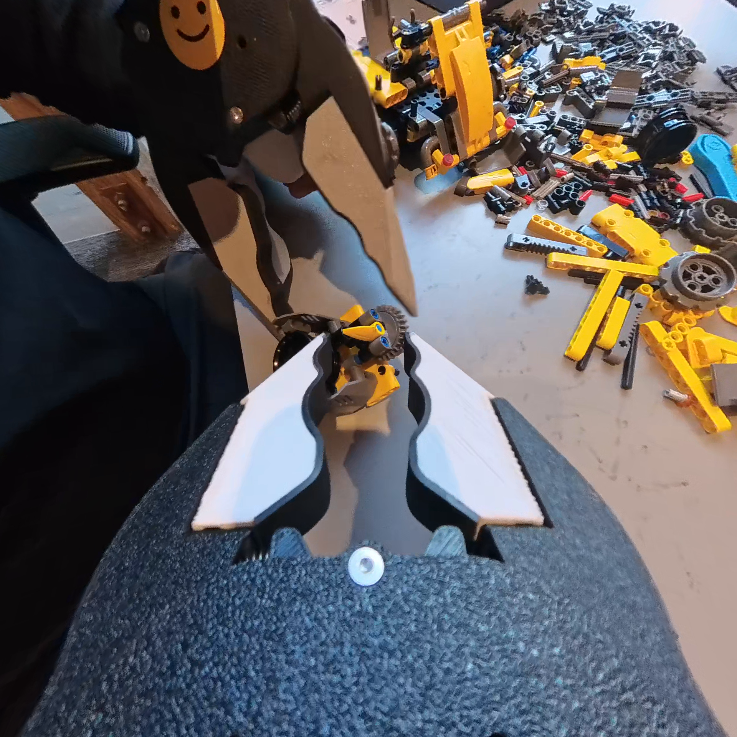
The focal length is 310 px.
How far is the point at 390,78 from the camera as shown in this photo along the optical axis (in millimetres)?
235

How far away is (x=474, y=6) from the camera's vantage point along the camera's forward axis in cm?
19.5

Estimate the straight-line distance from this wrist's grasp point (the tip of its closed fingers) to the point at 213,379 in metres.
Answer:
0.206

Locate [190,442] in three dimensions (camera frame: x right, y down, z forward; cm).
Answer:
(-15.3, 6.4, 26.6)

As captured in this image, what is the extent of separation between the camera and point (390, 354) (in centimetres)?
14.9

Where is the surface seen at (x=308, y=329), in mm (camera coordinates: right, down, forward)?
(-31, -20, 159)

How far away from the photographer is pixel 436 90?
0.247m

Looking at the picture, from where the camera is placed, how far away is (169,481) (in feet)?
0.229

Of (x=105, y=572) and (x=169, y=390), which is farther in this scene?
(x=169, y=390)

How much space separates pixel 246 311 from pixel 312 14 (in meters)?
0.148

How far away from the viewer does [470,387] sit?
10.1cm

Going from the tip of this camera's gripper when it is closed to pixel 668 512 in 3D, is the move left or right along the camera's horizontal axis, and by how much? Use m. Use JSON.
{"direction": "right", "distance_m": 0.157}

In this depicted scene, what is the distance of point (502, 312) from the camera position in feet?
0.682

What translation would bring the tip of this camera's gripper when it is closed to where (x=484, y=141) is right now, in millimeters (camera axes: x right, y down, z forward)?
(88, -157, 80)

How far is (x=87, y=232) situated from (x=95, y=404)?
137.9cm

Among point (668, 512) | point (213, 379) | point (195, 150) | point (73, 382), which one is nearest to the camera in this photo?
point (195, 150)

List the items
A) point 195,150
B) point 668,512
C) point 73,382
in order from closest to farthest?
point 195,150 < point 668,512 < point 73,382

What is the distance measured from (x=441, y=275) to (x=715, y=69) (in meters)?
0.373

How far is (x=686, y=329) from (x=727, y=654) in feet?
0.535

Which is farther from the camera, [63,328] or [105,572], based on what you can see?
[63,328]

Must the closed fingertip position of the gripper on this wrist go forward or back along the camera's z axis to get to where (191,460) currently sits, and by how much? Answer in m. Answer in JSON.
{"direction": "back", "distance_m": 0.078}

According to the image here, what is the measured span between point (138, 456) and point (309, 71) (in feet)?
0.826

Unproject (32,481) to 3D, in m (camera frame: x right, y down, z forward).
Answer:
(-0.179, 0.060, 0.164)

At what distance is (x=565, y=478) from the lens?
0.235 feet

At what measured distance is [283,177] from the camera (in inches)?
6.86

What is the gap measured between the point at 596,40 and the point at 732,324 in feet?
1.039

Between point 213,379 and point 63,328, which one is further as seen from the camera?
point 213,379
